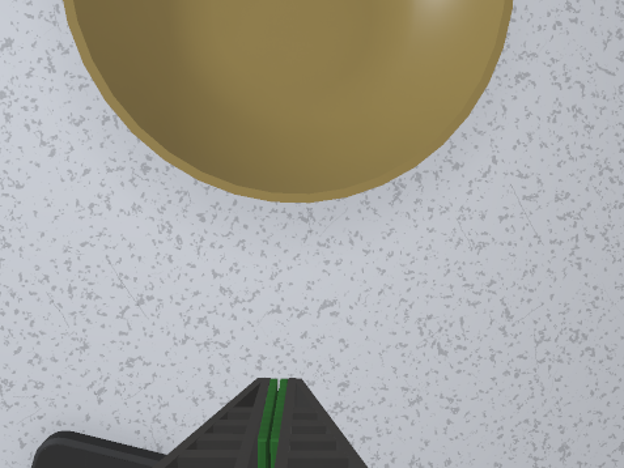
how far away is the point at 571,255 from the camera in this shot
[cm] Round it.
About 18 centimetres.
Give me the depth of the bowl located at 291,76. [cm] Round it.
About 16 centimetres.
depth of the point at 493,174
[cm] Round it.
About 18 centimetres.
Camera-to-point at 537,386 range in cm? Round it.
About 19 centimetres.
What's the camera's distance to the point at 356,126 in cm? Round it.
About 16 centimetres.
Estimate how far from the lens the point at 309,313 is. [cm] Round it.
About 18 centimetres.
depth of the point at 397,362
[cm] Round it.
About 18 centimetres.
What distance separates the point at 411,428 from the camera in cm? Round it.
About 18 centimetres.
